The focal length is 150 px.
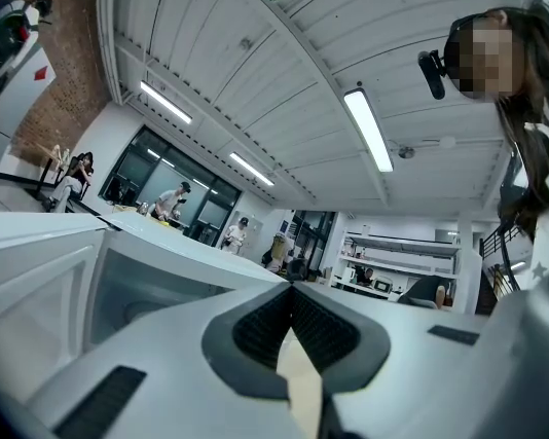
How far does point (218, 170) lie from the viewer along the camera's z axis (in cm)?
396.6

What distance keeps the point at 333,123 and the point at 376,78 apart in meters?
0.796

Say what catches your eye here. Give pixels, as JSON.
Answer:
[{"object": "microwave", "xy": [24, 247]}]

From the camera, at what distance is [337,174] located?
106.36 inches

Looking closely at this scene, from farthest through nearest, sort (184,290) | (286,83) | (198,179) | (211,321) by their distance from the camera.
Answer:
(198,179), (286,83), (184,290), (211,321)

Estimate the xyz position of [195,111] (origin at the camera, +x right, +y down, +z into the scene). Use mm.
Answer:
(-1504, -1957, 2368)

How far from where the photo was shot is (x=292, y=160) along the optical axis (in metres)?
2.916

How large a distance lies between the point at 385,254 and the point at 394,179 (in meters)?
1.549

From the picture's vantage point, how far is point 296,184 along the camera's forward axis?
11.793 ft

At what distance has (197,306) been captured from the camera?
73mm

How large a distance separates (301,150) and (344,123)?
1.091 meters

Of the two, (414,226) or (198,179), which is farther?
(198,179)

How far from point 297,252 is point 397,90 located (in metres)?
3.972

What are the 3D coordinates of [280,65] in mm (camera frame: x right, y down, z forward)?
(17, -1704, 1262)

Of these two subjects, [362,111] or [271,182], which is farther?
[271,182]

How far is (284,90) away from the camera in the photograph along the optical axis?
1.577 m

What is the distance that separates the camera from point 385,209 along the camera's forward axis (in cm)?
292.1

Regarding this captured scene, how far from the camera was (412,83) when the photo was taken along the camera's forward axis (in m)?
0.853
